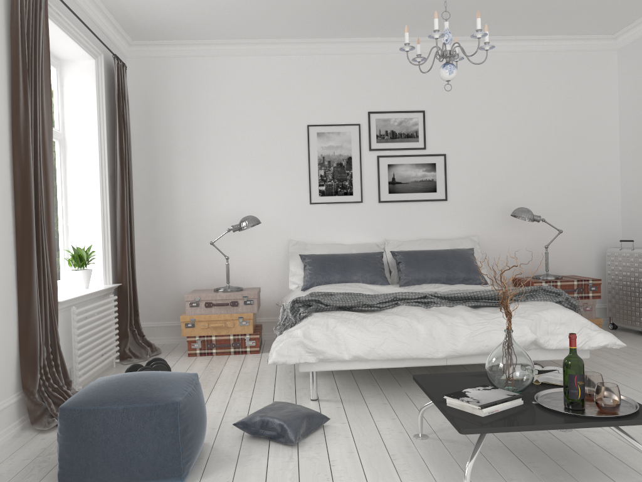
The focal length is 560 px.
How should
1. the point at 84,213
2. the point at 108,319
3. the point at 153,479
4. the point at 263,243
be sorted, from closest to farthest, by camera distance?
the point at 153,479 → the point at 108,319 → the point at 84,213 → the point at 263,243

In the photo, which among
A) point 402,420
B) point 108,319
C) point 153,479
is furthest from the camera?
point 108,319

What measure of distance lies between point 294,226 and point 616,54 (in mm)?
3853

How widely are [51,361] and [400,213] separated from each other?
3583mm

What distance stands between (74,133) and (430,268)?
335 cm

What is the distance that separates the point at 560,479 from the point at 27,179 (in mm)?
3145

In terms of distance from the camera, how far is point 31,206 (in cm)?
322

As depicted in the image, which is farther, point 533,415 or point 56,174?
point 56,174

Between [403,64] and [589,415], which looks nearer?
[589,415]

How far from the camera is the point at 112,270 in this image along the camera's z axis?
4.93m

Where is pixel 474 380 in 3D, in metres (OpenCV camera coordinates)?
(0.76, 0.68, 2.73)

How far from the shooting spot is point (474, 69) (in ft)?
19.0

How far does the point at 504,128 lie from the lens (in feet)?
19.1

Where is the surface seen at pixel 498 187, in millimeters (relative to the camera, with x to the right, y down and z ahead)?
(1856, -562, 5827)

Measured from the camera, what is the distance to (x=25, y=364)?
10.4 feet

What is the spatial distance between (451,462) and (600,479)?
607mm

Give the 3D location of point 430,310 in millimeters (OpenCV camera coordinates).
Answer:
(737, 471, 3745)

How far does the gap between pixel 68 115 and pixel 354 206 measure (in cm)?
279

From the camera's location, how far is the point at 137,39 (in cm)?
548

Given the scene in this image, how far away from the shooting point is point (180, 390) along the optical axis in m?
2.51

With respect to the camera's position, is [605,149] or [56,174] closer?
[56,174]

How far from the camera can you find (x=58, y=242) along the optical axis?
466cm

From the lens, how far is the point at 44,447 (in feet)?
9.47
